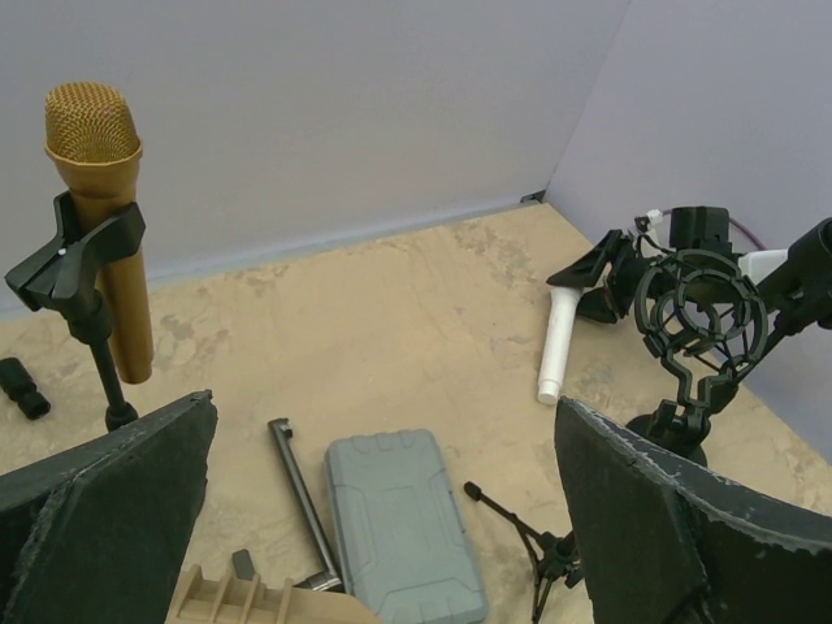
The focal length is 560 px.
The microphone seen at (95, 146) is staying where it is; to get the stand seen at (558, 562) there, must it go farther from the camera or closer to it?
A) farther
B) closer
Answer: B
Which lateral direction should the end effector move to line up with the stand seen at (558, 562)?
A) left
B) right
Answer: B
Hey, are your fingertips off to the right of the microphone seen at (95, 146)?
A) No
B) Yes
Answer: B
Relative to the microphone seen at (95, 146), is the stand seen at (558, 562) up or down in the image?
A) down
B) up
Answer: A
